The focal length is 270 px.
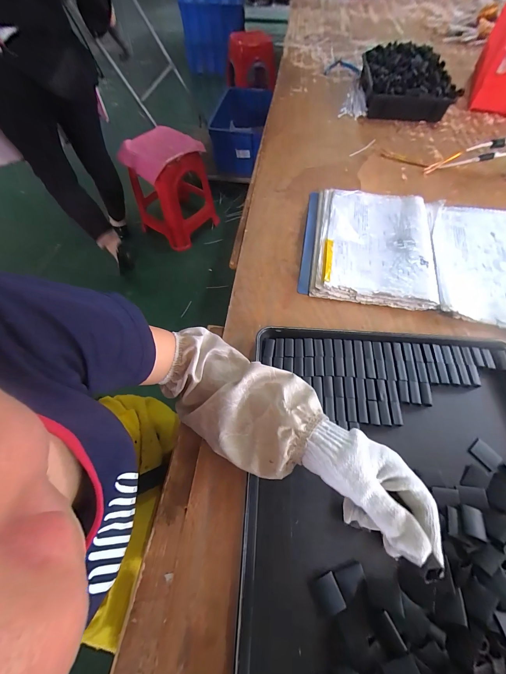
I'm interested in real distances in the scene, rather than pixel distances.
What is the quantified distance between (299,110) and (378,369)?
3.014 ft

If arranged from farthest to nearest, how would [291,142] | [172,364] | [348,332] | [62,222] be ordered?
1. [62,222]
2. [291,142]
3. [348,332]
4. [172,364]

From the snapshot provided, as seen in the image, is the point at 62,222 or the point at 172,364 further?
the point at 62,222

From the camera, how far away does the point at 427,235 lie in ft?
1.737

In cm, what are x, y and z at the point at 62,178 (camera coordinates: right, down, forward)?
(-79.3, -66.0, 110.6)

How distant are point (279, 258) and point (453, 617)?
1.720ft

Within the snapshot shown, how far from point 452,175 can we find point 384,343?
22.89 inches

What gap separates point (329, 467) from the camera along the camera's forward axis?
246 mm

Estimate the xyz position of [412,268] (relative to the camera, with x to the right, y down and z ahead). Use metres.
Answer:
(0.292, -0.125, 0.486)

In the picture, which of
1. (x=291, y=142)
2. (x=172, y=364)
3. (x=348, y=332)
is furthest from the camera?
(x=291, y=142)

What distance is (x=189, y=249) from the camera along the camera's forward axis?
5.172 feet

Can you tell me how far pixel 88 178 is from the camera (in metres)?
1.297

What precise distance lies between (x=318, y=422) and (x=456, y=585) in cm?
22.0

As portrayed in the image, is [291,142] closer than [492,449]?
No

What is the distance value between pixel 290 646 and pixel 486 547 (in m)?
0.235

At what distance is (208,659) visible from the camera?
26.1 centimetres

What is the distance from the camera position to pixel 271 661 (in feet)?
0.854

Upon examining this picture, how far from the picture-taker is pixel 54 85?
2.865 feet

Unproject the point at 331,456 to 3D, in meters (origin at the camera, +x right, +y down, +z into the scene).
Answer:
(0.074, 0.111, 0.248)

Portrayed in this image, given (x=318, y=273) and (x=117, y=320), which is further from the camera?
(x=318, y=273)

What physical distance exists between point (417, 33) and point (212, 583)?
6.997 feet

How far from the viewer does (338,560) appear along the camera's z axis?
0.978 ft

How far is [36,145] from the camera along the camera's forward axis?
1.005 metres
